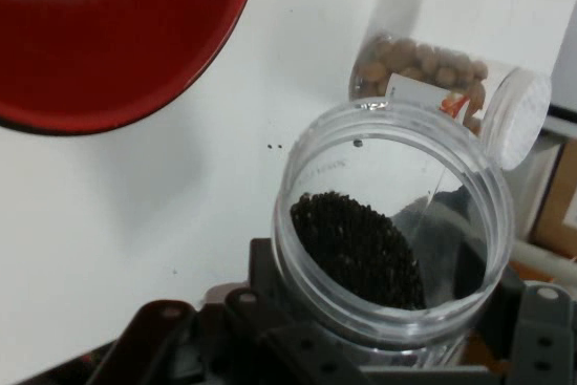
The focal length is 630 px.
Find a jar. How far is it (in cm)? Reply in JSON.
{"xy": [499, 100], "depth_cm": 39.0}
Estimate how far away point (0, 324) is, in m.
0.304
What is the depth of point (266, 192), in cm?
42.5
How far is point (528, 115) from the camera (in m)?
0.403
